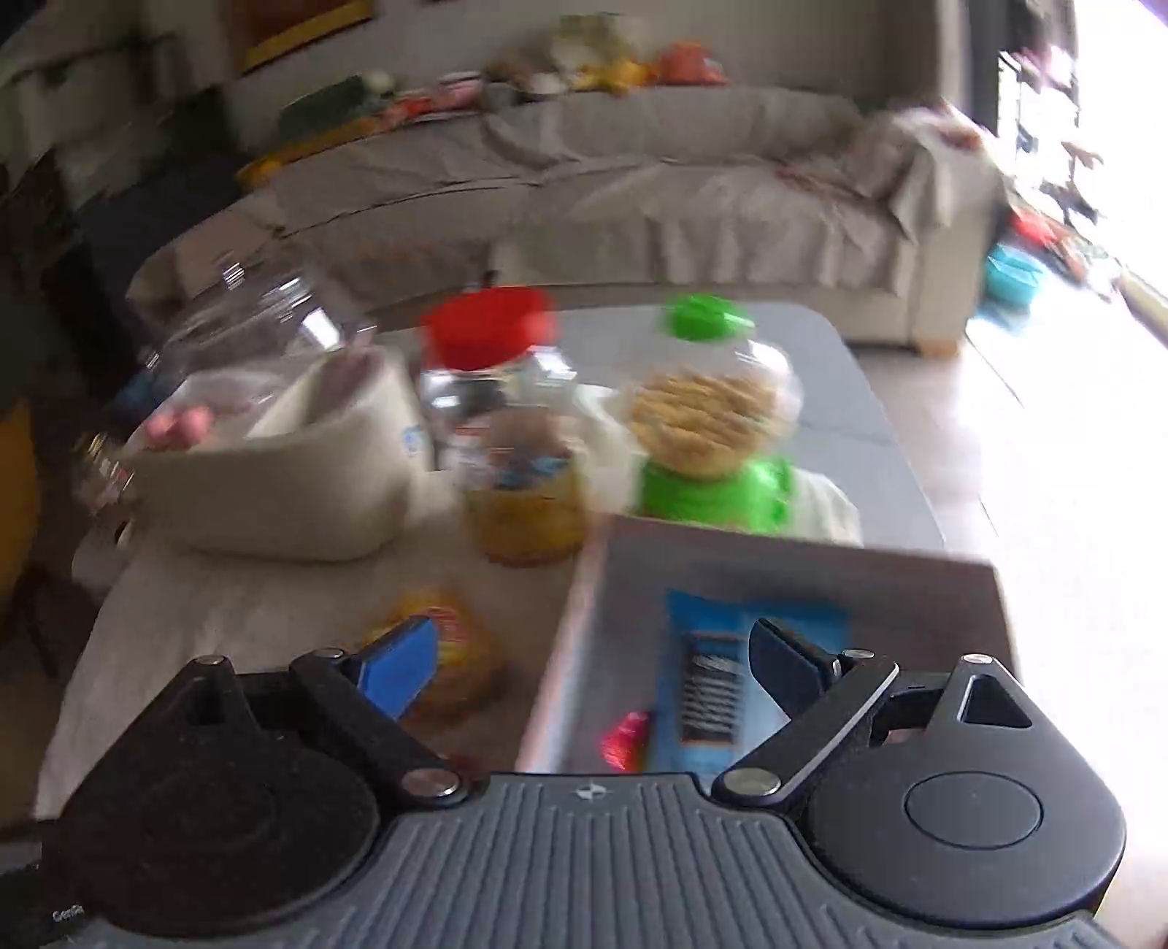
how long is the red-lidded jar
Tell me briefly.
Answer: The longest measurement of the red-lidded jar is around 16.3 centimetres.
